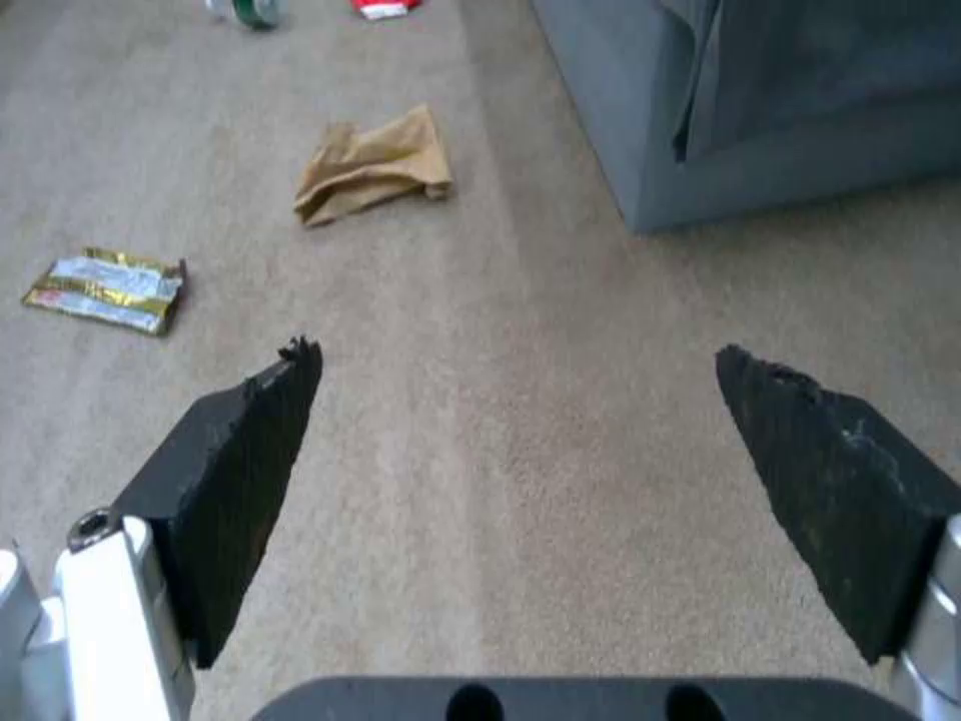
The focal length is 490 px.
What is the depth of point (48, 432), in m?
0.46
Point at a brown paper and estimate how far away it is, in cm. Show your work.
Pixel: (355, 171)
Edge pixels: (302, 179), (443, 149)
Apparent span = √((443 − 302)² + (179 − 149)²) = 144 px
Physical span ≈ 16.2 cm
Distance from the camera = focal length × physical span / apparent span = 490 × 16.2 / 144 = 55.1 cm
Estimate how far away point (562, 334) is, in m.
0.46
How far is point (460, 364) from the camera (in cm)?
45.3
